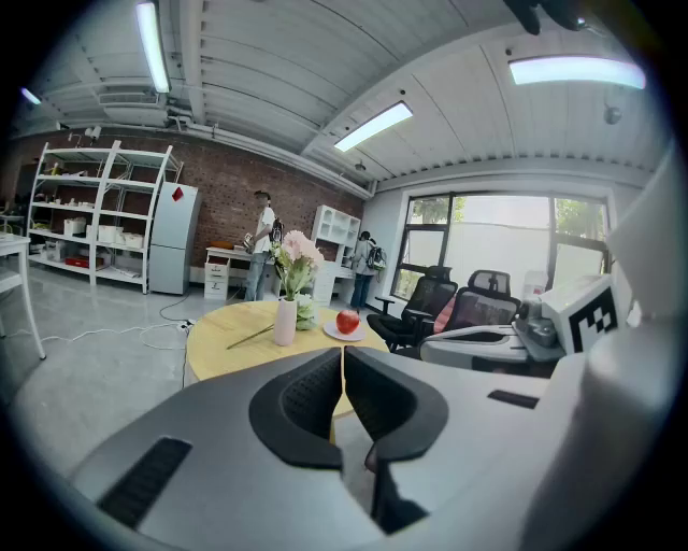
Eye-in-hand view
I'm trying to tell which is farther from the camera, the spot at (342, 193) or the vase at (285, 320). Answer: The spot at (342, 193).
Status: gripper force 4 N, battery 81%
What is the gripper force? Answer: 4 N
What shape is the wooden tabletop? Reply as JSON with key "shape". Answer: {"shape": "round"}
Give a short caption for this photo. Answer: Robot gripper facing a table indoors
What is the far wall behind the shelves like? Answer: It has a reddish-brown brick pattern.
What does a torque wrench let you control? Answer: How tightly a fastener is turned
